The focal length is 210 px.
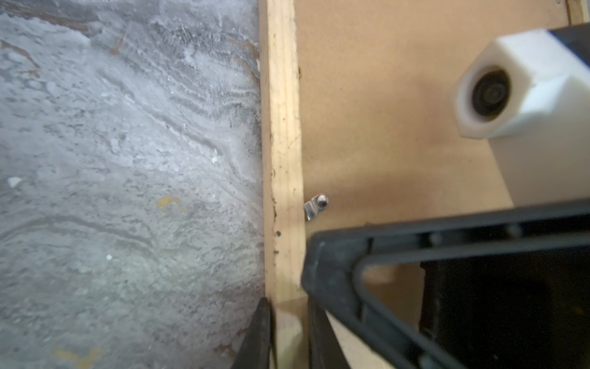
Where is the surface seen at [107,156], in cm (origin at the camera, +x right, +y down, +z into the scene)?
(-7.7, -1.3, 8.8)

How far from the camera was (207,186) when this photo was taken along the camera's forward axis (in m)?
0.099

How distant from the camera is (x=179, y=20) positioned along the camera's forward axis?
0.334 ft

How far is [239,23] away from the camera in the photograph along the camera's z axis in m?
0.111

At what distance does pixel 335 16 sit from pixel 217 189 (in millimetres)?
113

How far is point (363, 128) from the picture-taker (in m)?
0.116

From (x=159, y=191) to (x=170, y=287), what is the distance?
40mm

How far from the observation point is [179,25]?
0.102 metres

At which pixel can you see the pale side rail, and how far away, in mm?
(283, 128), 91 mm

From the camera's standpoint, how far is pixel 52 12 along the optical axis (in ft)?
0.283

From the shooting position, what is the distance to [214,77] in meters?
0.105

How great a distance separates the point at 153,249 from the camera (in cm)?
9.0

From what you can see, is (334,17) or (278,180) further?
(334,17)

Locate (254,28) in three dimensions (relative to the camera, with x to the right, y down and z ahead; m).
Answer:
(-0.019, -0.084, 0.114)

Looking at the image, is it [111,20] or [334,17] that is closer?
[111,20]

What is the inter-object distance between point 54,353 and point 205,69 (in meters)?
0.126
